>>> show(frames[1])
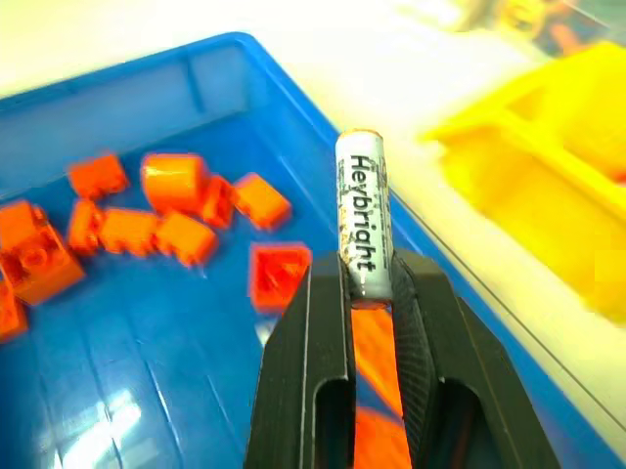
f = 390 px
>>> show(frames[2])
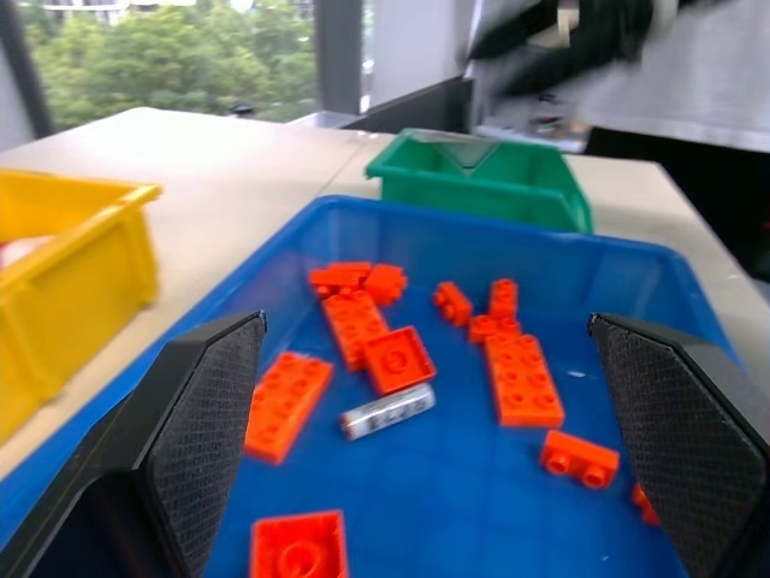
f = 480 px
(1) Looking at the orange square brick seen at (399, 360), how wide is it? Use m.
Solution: 0.032
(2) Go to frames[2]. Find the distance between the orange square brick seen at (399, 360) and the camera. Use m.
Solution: 0.253
